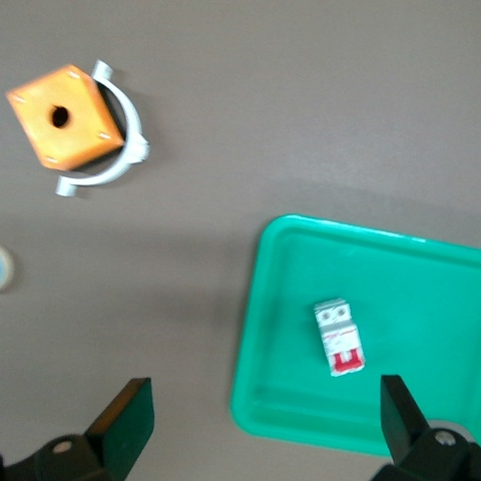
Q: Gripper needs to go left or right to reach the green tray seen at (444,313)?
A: Right.
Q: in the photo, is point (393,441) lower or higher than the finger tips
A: Lower.
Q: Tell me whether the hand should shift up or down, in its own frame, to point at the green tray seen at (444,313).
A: Down.
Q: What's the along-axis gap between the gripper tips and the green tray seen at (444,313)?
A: 0.298 meters.
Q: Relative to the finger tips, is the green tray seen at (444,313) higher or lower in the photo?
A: Higher.
